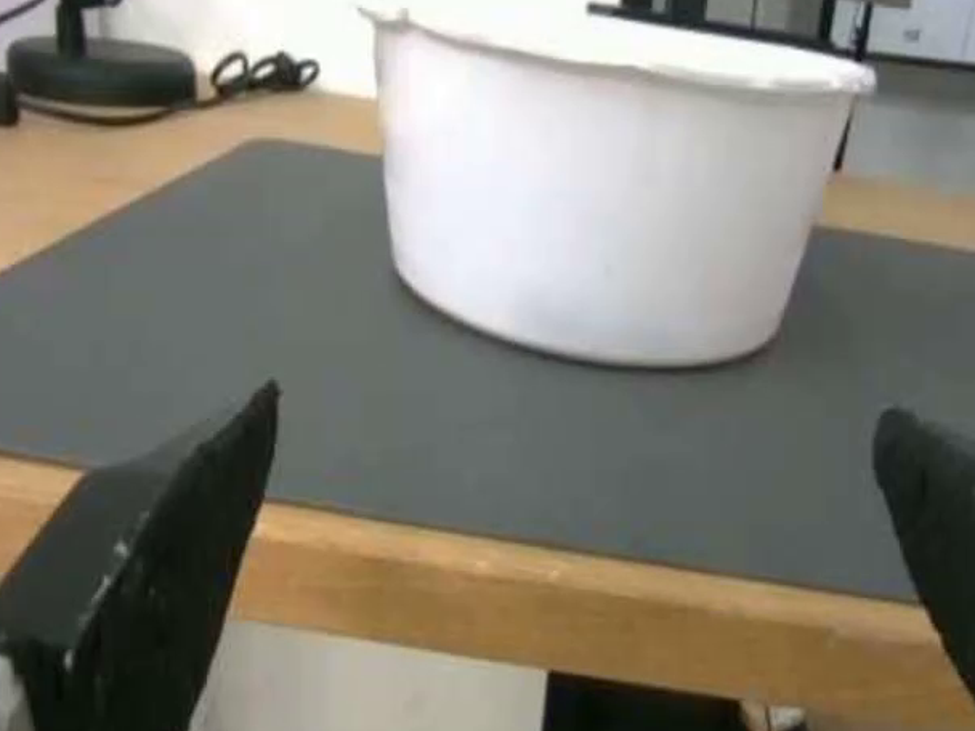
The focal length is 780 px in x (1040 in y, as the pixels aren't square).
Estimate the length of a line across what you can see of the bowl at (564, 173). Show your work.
Physical size ≈ 18.4 cm
Opposite edges: (380, 130), (809, 232)
Size in pixels = sqrt((809 - 380)^2 + (232 - 130)^2) = 441 px
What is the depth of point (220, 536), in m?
0.111
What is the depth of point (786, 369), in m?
0.346
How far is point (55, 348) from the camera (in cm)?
27.9
